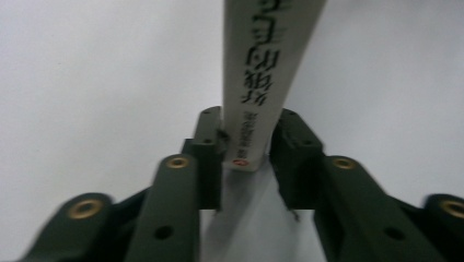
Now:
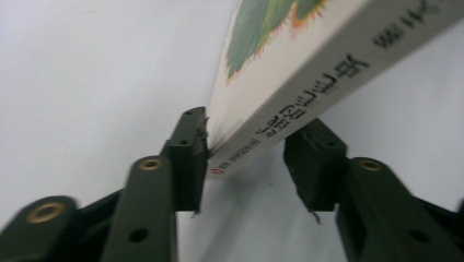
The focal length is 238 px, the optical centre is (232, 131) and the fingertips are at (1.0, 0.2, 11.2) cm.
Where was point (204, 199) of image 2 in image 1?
[223, 197]
